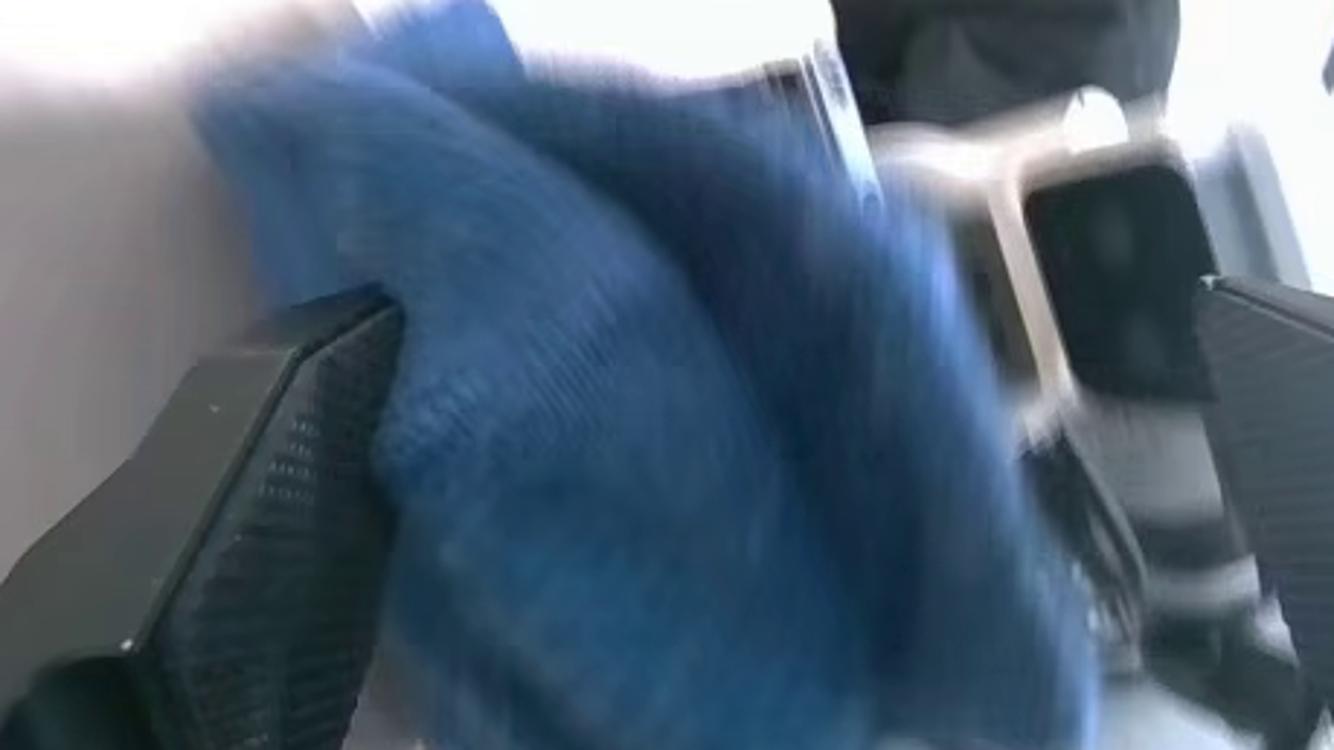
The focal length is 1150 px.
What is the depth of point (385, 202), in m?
0.09
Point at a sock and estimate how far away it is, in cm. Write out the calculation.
Pixel: (655, 489)
Edges: (400, 528), (968, 313)
Apparent size = √((968 − 400)² + (528 − 313)²) = 607 px
Actual size ≈ 5.1 cm
Distance from the camera = focal length × actual size ÷ apparent size = 1150 × 5.1 ÷ 607 = 9.7 cm
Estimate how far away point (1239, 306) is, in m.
0.09
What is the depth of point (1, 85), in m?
0.10
